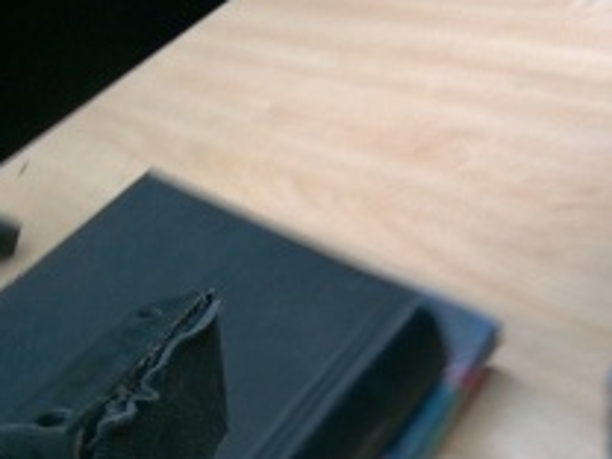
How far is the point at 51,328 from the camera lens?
23.3 cm

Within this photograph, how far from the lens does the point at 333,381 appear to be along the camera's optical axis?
18.2 cm

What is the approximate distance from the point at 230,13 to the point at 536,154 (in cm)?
33.7

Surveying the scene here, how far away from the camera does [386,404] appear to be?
0.629 feet

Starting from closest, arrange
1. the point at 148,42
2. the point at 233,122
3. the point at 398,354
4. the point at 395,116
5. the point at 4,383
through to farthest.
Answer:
the point at 398,354, the point at 4,383, the point at 395,116, the point at 233,122, the point at 148,42

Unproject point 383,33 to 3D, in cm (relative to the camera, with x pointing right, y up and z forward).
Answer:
(5.7, 13.9, 46.5)

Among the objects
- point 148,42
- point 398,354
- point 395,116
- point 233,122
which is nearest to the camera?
point 398,354

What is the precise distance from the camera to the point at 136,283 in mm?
236

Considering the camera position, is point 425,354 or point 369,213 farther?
point 369,213

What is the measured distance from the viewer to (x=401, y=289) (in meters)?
0.196

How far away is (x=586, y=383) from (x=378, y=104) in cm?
23.3

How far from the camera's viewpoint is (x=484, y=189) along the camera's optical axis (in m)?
0.317

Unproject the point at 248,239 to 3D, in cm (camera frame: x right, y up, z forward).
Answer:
(-1.9, -0.4, 23.2)

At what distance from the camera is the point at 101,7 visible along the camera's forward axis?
4.932 feet

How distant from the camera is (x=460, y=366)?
0.215 meters

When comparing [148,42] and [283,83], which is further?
[148,42]

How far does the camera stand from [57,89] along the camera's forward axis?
1512 mm

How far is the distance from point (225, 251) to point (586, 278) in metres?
0.149

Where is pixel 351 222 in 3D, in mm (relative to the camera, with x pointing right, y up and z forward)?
(25, 4, 332)

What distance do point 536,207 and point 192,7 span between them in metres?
1.483

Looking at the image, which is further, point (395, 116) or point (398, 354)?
point (395, 116)

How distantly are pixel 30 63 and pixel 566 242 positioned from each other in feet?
4.573

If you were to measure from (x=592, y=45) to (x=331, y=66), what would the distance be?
0.574 feet
